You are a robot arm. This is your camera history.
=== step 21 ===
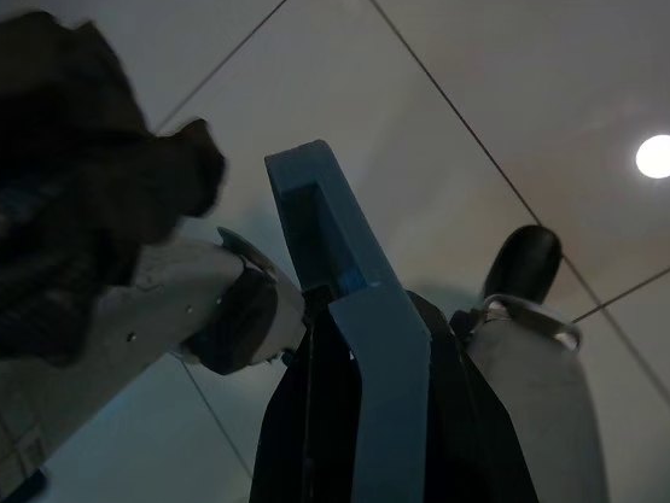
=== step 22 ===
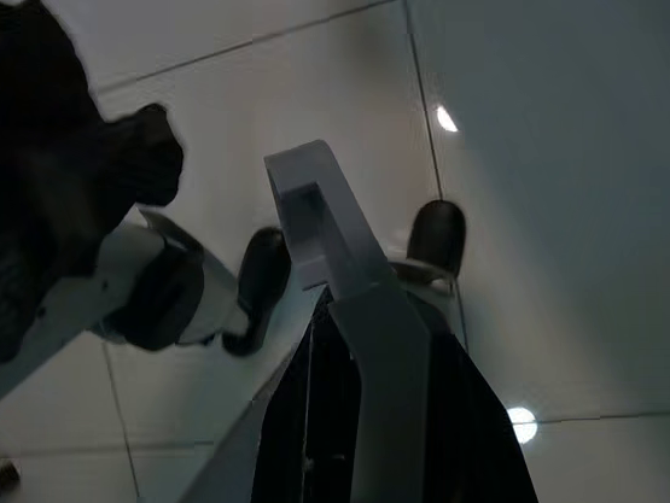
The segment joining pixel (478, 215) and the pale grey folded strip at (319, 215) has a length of 0.518 m.
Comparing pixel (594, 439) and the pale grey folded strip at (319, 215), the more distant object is pixel (594, 439).
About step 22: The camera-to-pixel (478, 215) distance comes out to 0.603 m.
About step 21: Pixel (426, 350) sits 0.072 m from the camera.
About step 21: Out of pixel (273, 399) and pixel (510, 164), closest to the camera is pixel (273, 399).
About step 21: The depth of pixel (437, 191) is 0.631 m.
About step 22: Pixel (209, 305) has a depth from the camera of 0.390 m.
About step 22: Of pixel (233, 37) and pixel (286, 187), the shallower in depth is pixel (286, 187).
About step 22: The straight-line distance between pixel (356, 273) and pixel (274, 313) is 0.625 m.
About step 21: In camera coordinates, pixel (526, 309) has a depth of 0.310 m.
